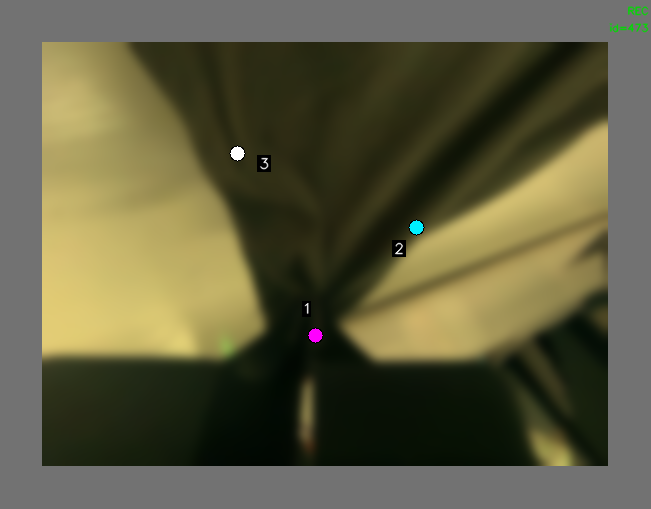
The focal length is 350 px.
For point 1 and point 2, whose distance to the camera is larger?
Between point 2 and point 1, the one that lies farther from the camera is point 2.
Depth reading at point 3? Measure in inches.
The distance between the lens and point 3 is 5.4 inches.
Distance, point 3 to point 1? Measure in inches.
Between point 3 and point 1, the distance is 3.2 inches.
